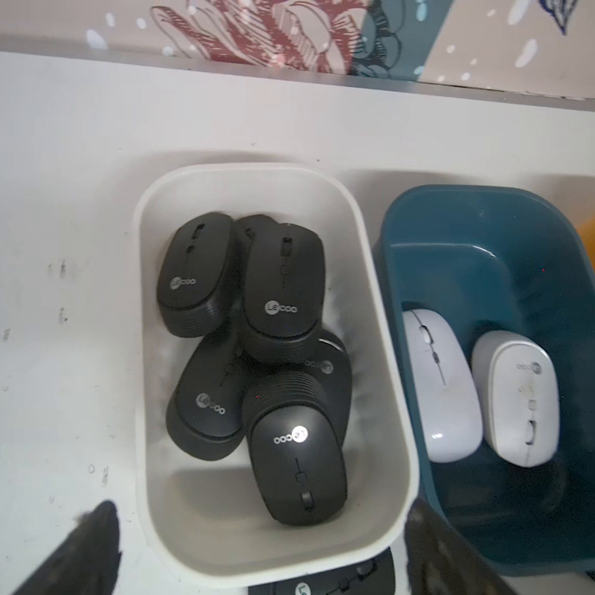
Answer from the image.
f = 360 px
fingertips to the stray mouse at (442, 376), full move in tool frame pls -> right: 13.8 centimetres, down: 7.5 centimetres, forward: 16.0 centimetres
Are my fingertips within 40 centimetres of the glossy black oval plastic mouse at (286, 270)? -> yes
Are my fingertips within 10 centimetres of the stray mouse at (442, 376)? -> no
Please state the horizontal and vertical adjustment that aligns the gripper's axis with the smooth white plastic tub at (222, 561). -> left: 2.1 centimetres, down: 11.5 centimetres
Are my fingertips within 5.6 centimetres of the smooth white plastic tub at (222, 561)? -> no
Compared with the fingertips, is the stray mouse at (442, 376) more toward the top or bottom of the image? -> top
